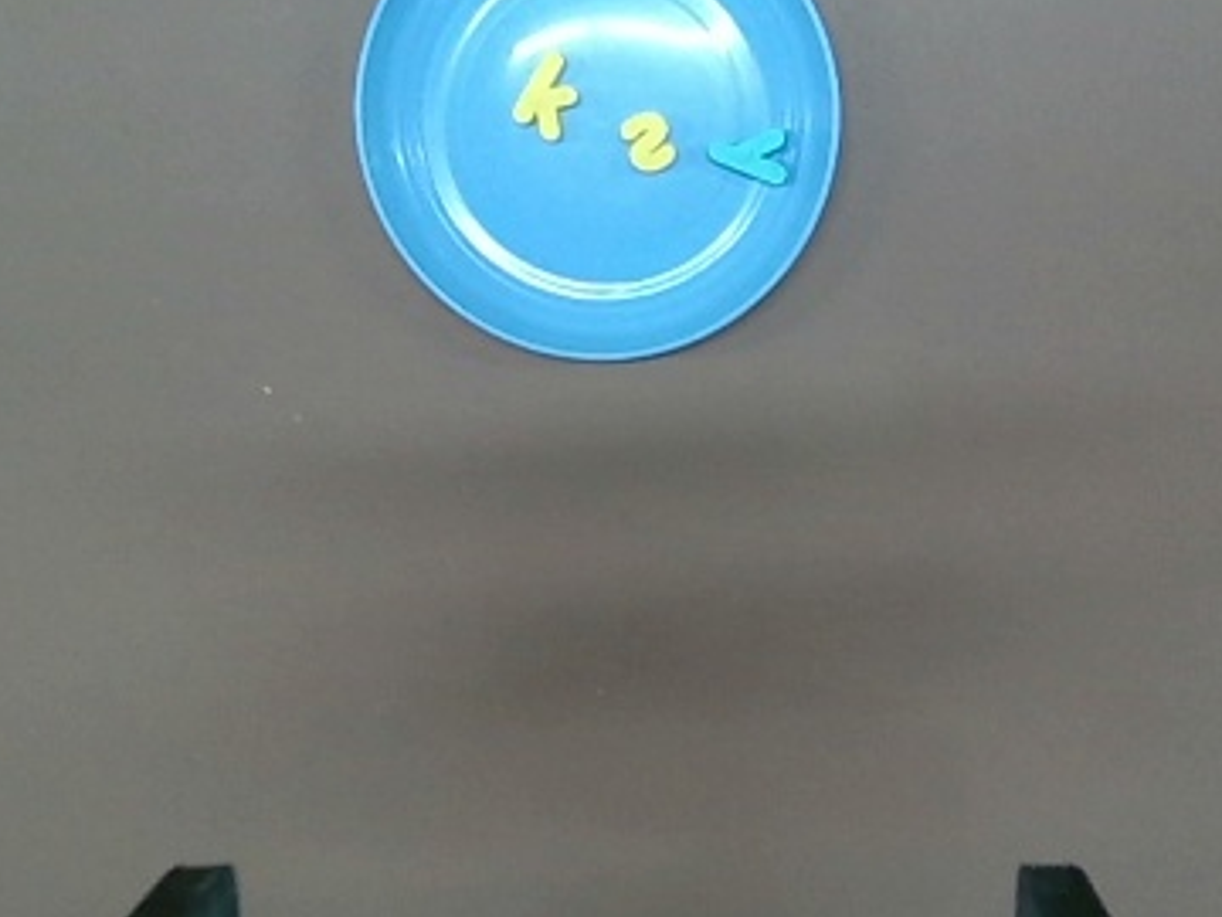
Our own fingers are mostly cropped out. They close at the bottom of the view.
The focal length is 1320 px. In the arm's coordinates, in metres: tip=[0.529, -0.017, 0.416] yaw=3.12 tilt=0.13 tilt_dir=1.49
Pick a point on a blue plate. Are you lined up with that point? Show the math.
Blue plate: at (595, 66)
Where the gripper would land: (699, 332)
Error right in the picture: about -0.042 m
Error up in the picture: about 0.111 m
Picture right, in the arm's axes = (cos(yaw), sin(yaw)) = (cos(3.12), sin(3.12)) = (-1.000, 0.022)
Picture up, in the arm's axes = (-sin(yaw), cos(yaw)) = (-0.022, -1.000)
Move = error right * picture right + error up * picture up = -0.042 * (-1.000, 0.022) + 0.111 * (-0.022, -1.000) = (0.040, -0.112) m
New position = tip + move = (0.529, -0.017) + (0.040, -0.112) = (0.569, -0.129) m
Distance to move = sqrt(0.040^2 + (-0.112)^2) = 0.119 m
Lined up (within 0.02 m)? 0.119 >= 0.02, so no
